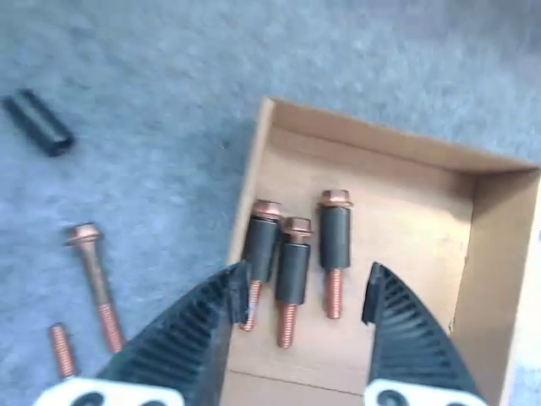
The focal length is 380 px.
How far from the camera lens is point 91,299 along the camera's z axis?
218 mm

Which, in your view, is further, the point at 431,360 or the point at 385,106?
the point at 385,106

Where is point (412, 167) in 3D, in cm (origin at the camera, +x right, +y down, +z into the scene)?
(8.4, -2.2, 24.2)

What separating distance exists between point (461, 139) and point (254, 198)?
13.9 centimetres

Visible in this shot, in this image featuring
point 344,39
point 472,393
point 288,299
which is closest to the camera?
point 472,393

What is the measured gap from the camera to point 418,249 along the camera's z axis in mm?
242

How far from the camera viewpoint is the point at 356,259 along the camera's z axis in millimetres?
237

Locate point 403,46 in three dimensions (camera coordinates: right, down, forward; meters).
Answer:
(0.079, -0.100, 0.244)

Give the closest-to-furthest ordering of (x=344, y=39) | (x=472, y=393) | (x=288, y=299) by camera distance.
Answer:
(x=472, y=393)
(x=288, y=299)
(x=344, y=39)

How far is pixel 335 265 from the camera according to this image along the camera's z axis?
218 millimetres

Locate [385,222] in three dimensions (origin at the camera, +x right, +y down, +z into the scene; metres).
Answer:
(0.066, 0.012, 0.239)

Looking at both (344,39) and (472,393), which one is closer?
(472,393)

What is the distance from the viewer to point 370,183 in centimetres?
23.8

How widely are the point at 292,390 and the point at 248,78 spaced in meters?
0.191

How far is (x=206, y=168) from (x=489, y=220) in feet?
0.566

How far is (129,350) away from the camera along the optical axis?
0.085 meters

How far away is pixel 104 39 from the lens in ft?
0.725

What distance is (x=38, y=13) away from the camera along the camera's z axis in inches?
8.53

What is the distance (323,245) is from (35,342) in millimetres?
172

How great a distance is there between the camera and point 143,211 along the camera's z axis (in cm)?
22.3

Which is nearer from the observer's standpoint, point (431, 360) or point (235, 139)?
point (431, 360)

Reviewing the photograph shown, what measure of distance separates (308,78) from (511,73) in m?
0.138

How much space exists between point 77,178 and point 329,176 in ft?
0.483
